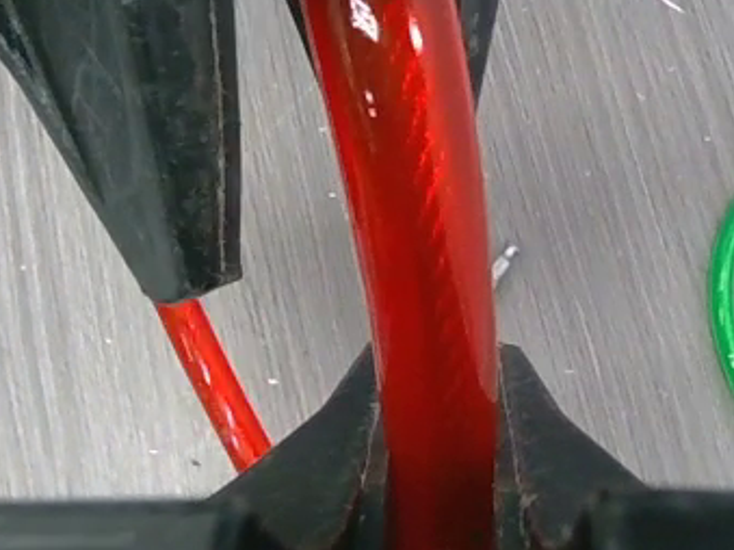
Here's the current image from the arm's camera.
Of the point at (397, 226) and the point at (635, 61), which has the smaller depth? The point at (397, 226).
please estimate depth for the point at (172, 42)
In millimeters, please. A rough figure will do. About 72 mm.
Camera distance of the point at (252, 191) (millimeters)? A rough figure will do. About 426 mm.
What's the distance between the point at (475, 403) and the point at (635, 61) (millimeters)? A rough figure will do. About 393 mm.
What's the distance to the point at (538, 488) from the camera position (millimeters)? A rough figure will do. About 82 mm.
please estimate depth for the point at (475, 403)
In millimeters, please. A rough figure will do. About 99 mm.
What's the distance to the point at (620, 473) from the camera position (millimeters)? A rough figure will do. About 85 mm.
